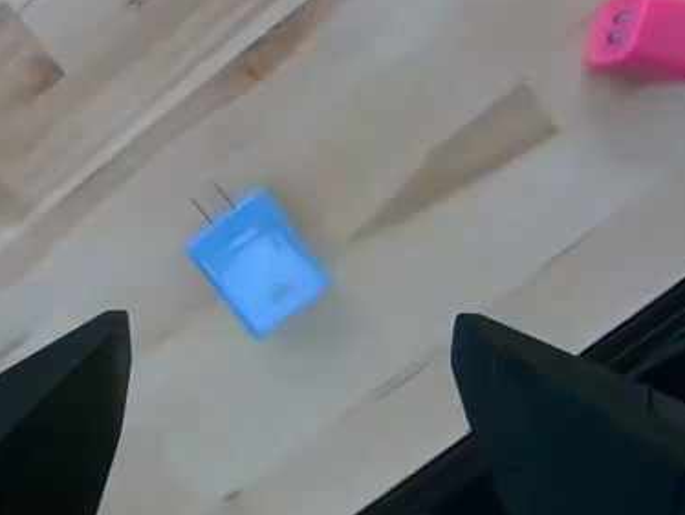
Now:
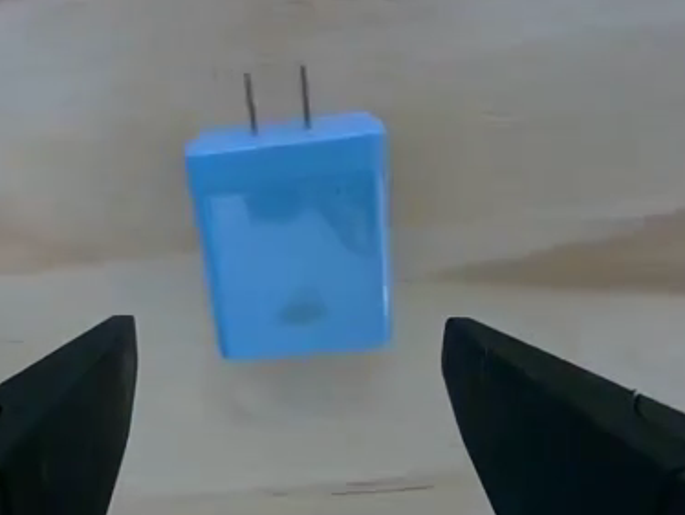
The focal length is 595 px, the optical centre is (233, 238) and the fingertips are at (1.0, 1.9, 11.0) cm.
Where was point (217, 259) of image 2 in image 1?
[225, 290]
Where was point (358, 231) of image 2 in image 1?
[282, 244]
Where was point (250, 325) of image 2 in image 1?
[261, 313]
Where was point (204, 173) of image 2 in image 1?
[197, 251]
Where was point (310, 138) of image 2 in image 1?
[236, 210]
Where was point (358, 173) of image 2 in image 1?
[267, 216]
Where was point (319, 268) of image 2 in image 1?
[275, 267]
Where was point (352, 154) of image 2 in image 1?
[260, 209]
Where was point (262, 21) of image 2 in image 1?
[186, 171]
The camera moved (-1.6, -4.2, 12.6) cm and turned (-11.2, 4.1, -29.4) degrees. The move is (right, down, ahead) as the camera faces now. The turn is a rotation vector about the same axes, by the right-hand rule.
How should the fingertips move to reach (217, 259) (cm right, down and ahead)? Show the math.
In image 1: (225, 290)
Lens distortion: small
With the camera's turn undone = (225, 290) rotated by (11.2, -4.1, 29.4) degrees = (189, 157)
Shift in y = 157 - 259 = -102 px
Pixels from centre = 157 - 238 = -81 px
Depth = (focal length · move down - pixels from centre · move ahead) / shift = (595 · (-4.2) - (-81) · 12.6) / (-102) = (-2499 - (-1020.6)) / (-102) = -1478.4 / (-102) = 14.5 cm
Right of the camera = (x - centre x) · depth / focal length = (217 - 233) · 14.5 / 595 = -0.4 cm
Down from the camera = (y - centre y) · depth / focal length = (259 - 238) · 14.5 / 595 = 0.5 cm
Offset = (right, down, depth) - fingertips = (-0.4, 0.5, 14.5) - (1.0, 1.9, 11.0) = (-1.4, -1.4, 3.5) cm
Between the fingers? no
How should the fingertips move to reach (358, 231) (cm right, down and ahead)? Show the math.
In image 1: (282, 244)
Lens distortion: small
With the camera's turn undone = (282, 244) rotated by (11.2, -4.1, 29.4) degrees = (262, 145)
Shift in x = 262 - 358 = -96 px
Pixels from centre = 262 - 233 = 29 px
Depth = (focal length · move right - pixels from centre · move ahead) / shift = (595 · (-1.6) - 29 · 12.6) / (-96) = (-952 - 365.4) / (-96) = -1317.4 / (-96) = 13.7 cm
Right of the camera = (x - centre x) · depth / focal length = (358 - 233) · 13.7 / 595 = 2.9 cm
Down from the camera = (y - centre y) · depth / focal length = (231 - 238) · 13.7 / 595 = -0.2 cm
Offset = (right, down, depth) - fingertips = (2.9, -0.2, 13.7) - (1.0, 1.9, 11.0) = (1.9, -2.1, 2.7) cm
Between the fingers? no
